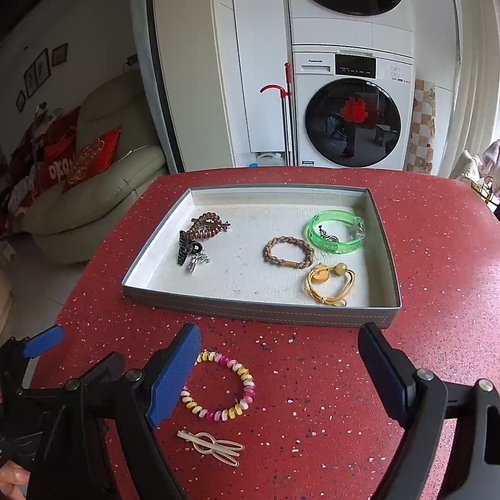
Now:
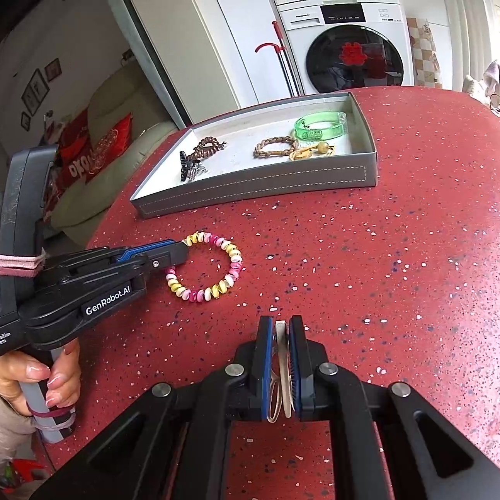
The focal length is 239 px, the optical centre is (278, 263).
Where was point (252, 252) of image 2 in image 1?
[271, 391]
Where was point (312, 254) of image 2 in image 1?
[328, 402]
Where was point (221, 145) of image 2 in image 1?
[224, 226]
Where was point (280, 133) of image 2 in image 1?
[292, 230]
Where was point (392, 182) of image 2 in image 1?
[402, 323]
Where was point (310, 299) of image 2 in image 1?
[327, 443]
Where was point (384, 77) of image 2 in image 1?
[374, 130]
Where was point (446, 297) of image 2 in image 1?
hidden
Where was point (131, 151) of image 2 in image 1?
[114, 171]
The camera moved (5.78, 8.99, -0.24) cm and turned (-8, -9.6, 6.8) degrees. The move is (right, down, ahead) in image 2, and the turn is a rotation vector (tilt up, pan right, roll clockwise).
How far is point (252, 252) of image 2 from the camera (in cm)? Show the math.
Same point in image 1: (271, 391)
Lens distortion: too large to triangulate
Estimated depth ≈ 19.3 cm
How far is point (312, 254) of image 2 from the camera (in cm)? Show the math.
Same point in image 1: (328, 402)
Lens distortion: too large to triangulate
Estimated depth ≈ 17.5 cm
